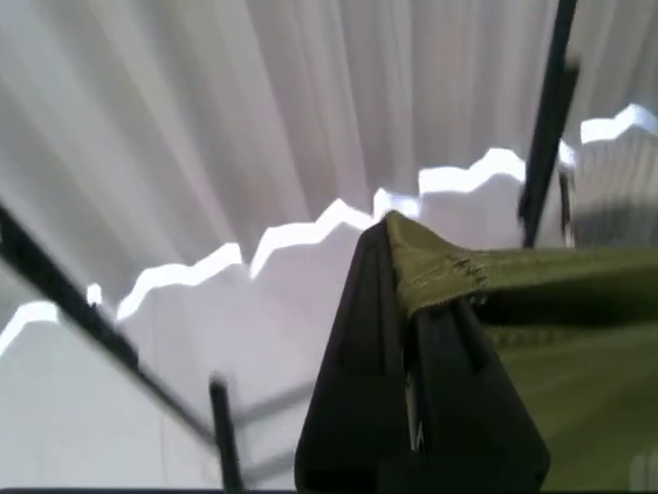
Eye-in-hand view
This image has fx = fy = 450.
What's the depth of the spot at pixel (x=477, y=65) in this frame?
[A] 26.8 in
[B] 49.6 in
[B] 49.6 in
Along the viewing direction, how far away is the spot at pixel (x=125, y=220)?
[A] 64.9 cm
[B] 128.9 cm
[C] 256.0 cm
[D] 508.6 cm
[B] 128.9 cm
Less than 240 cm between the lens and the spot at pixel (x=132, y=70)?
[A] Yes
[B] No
[A] Yes
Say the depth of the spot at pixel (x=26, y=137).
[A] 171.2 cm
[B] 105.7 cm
[B] 105.7 cm
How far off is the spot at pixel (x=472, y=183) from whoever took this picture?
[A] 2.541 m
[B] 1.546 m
[B] 1.546 m
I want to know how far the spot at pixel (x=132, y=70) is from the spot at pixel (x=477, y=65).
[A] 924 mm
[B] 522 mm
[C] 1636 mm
[A] 924 mm
